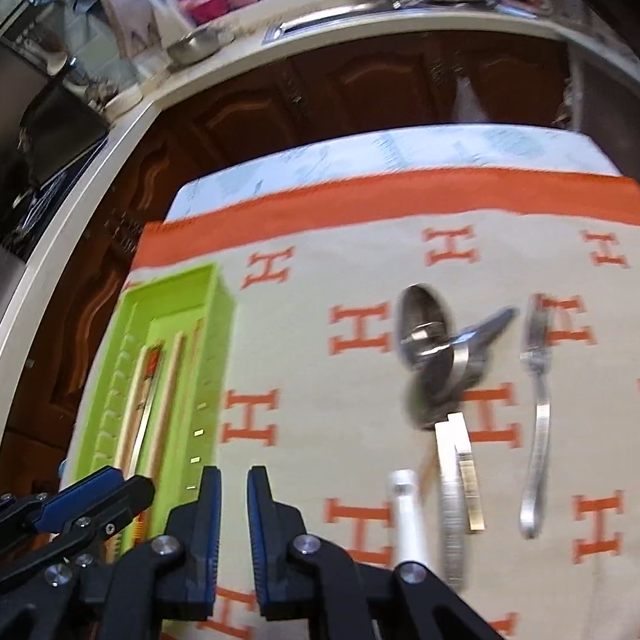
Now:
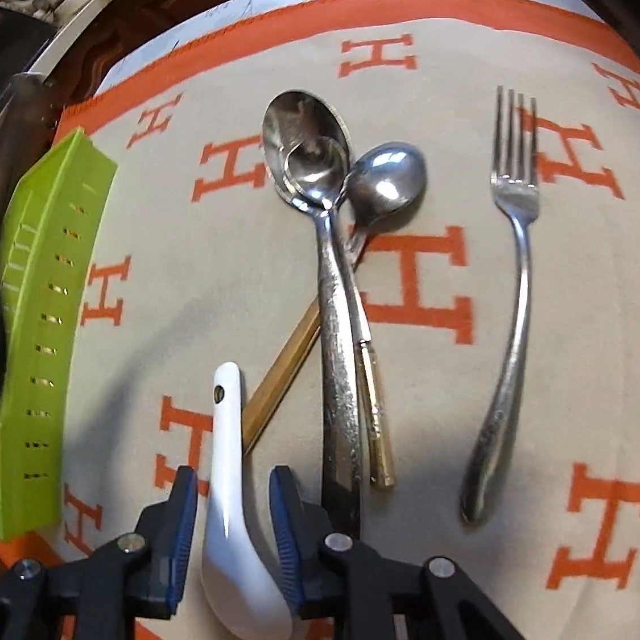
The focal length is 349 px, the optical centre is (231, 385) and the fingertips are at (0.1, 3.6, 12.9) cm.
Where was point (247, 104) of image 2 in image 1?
[362, 276]
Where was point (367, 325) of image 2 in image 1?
[467, 443]
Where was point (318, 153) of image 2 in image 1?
[435, 336]
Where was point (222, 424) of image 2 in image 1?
[405, 511]
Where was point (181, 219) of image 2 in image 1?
[323, 367]
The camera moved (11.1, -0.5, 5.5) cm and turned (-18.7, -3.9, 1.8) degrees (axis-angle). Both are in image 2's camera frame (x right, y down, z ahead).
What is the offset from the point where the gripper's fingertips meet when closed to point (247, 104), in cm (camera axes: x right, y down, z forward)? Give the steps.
Same point in image 1: (362, 276)
Lens distortion: too large to triangulate
Depth ≈ 15.8 cm
Right of the camera ≈ 0.9 cm
Down from the camera ≈ -16.8 cm
From the fingertips = (right, down, depth) - fingertips = (0.9, -16.8, 15.8) - (0.1, 3.6, 12.9) = (0.8, -20.4, 2.9) cm
Between the fingers? no
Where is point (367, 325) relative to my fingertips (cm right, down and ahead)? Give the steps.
Same point in image 1: (467, 443)
Lens distortion: too large to triangulate
Depth ≈ 11.3 cm
Right of the camera ≈ 4.7 cm
Down from the camera ≈ -2.1 cm
From the fingertips = (right, down, depth) - fingertips = (4.7, -2.1, 11.3) - (0.1, 3.6, 12.9) = (4.6, -5.7, -1.6) cm
Between the fingers? no
